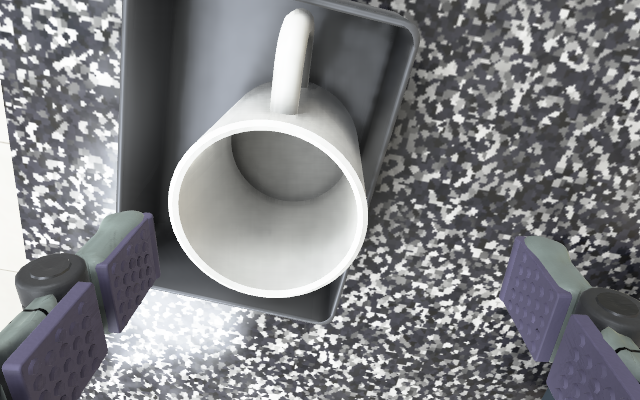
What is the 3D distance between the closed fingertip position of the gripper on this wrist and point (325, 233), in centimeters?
8.5

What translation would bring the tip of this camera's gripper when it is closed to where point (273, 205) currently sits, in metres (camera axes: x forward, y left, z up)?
(0.125, 0.030, 0.013)

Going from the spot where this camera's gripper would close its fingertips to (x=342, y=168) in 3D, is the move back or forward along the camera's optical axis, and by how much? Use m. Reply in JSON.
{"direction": "forward", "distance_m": 0.031}

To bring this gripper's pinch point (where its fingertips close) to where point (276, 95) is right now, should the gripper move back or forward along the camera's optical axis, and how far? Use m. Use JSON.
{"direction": "forward", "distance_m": 0.032}

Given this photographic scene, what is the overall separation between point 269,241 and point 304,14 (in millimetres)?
110

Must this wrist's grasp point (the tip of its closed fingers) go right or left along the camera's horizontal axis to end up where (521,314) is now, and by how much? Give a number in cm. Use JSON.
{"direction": "right", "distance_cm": 5.2}

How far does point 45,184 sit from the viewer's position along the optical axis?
28.7cm

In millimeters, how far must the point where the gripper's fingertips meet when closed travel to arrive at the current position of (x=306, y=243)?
88

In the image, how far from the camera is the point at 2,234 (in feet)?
4.61

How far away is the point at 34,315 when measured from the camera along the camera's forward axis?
93 mm

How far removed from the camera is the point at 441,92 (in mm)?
249

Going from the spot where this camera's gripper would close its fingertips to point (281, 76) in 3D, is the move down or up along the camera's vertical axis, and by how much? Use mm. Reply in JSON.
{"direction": "up", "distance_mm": 62}

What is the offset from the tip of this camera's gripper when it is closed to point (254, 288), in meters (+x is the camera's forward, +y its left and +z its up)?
(0.058, 0.032, -0.022)

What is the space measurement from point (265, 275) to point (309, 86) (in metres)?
0.10

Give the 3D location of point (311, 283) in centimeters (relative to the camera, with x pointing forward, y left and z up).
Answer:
(19.4, 0.4, -3.6)

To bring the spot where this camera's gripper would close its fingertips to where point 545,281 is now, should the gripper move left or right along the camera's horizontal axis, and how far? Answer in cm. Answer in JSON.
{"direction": "right", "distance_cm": 5.3}

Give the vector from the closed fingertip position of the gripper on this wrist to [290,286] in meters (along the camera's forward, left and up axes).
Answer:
(0.059, 0.016, -0.021)

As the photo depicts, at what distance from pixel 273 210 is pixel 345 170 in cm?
9.8

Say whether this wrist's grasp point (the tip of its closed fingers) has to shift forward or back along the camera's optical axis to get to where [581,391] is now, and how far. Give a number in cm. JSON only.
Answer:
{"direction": "back", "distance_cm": 4.2}

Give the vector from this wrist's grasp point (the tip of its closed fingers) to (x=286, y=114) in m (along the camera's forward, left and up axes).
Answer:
(0.035, 0.016, 0.049)
